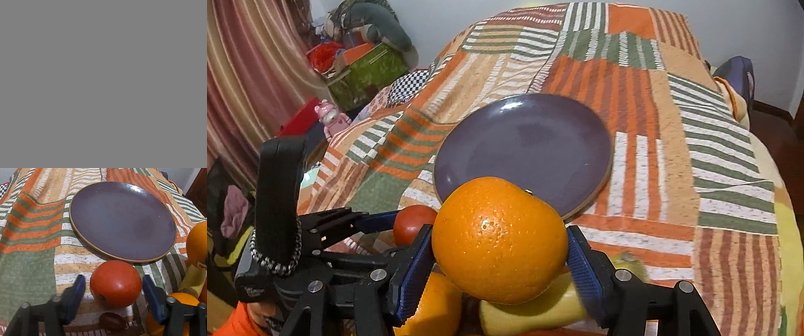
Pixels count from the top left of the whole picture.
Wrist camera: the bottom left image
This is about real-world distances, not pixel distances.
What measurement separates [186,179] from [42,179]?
224.7cm

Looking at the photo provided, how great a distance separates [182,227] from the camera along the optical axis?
0.644ft

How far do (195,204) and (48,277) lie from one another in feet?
7.468

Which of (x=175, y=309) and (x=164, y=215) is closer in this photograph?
(x=175, y=309)

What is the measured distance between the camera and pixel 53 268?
5.10 inches

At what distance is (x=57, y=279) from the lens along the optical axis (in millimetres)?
124

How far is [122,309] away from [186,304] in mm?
70

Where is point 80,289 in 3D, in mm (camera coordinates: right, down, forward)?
(-21, 33, 98)

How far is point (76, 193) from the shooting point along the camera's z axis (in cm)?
18.7

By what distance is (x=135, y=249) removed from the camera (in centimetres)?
15.8

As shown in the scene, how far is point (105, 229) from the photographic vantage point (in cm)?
17.1

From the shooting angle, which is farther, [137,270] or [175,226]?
[175,226]

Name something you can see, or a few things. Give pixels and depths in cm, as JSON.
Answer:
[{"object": "red tomato", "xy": [115, 284], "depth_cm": 9.3}]

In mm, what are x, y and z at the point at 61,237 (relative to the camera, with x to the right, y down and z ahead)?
(-57, -19, 150)

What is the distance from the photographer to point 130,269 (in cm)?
10.5

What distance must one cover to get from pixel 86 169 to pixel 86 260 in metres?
0.301

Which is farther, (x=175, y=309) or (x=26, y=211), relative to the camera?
(x=26, y=211)

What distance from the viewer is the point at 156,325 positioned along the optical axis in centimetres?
8.4
